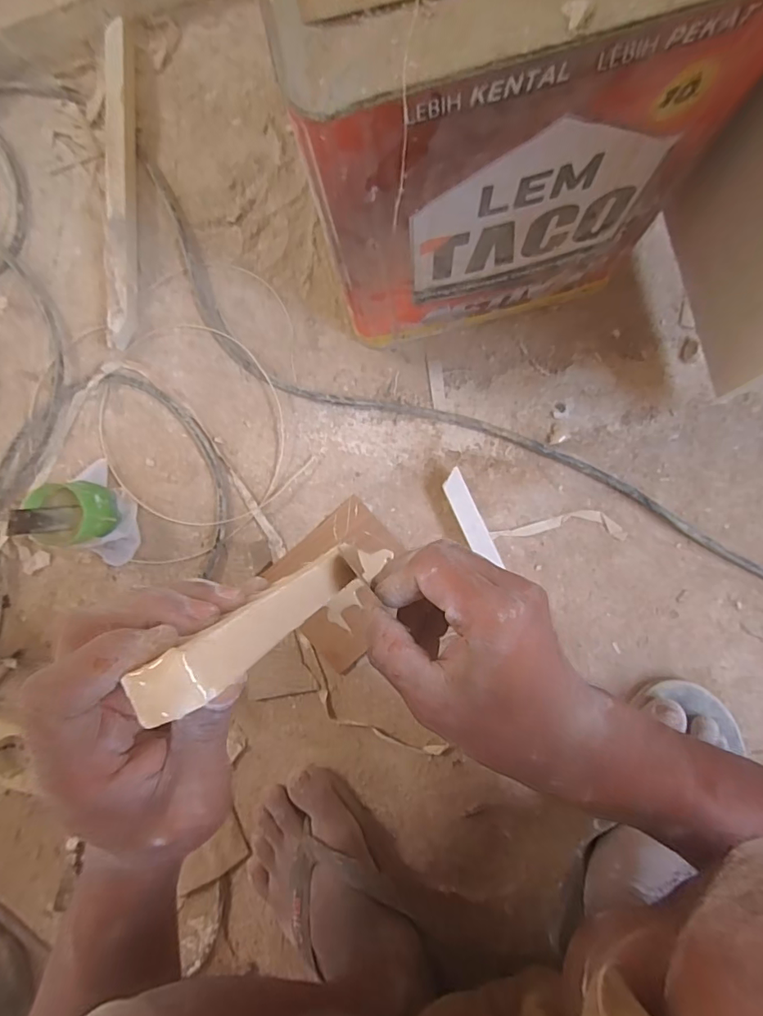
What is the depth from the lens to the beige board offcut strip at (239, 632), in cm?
22.3
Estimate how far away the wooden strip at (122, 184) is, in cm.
46.5
